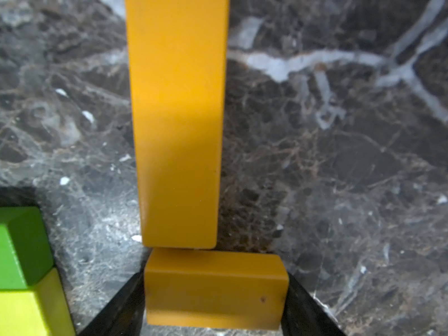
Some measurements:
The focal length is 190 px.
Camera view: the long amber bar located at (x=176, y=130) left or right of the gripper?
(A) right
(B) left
B

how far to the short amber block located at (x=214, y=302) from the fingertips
16 millimetres.

